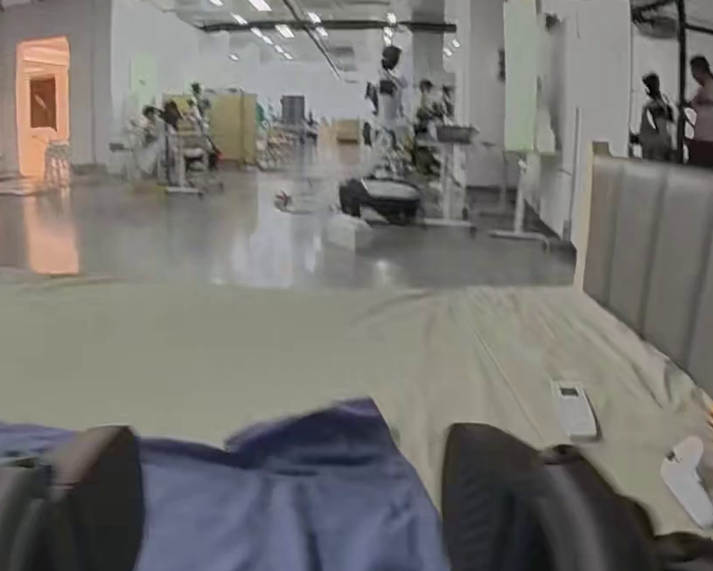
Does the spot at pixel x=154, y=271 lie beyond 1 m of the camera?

yes

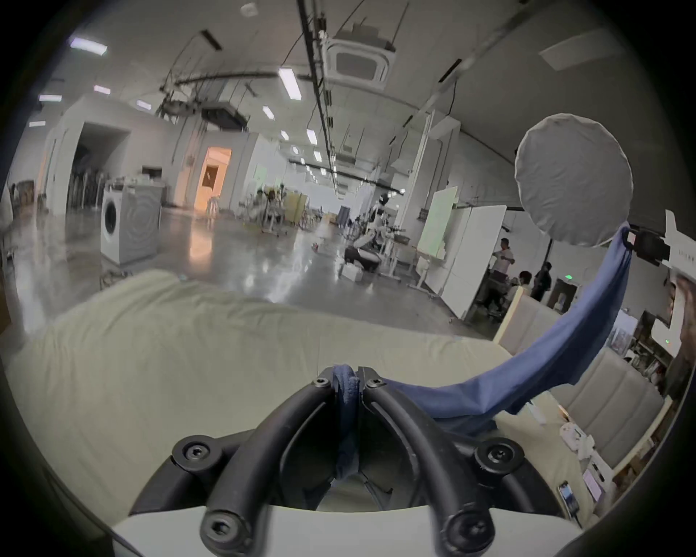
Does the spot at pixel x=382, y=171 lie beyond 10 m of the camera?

no

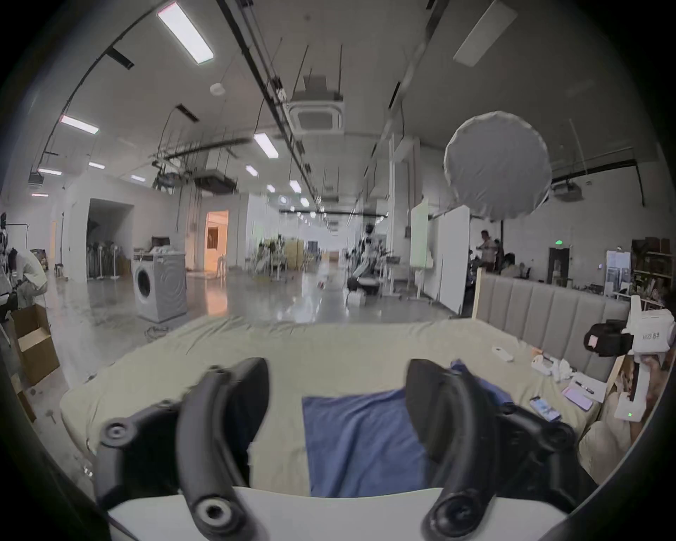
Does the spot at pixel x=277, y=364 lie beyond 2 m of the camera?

no

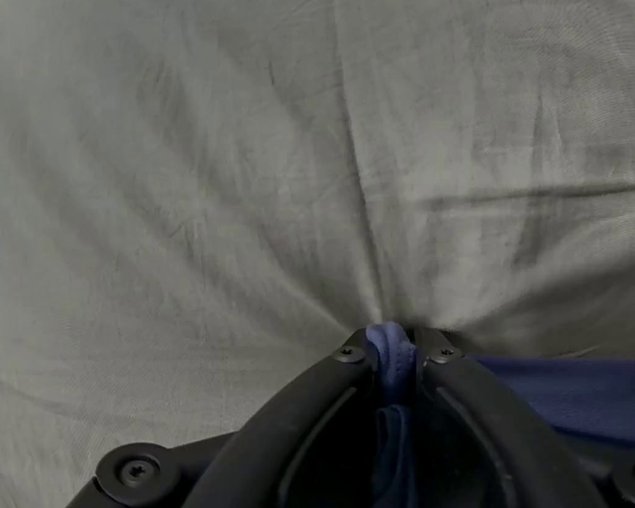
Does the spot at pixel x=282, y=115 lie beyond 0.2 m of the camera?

no

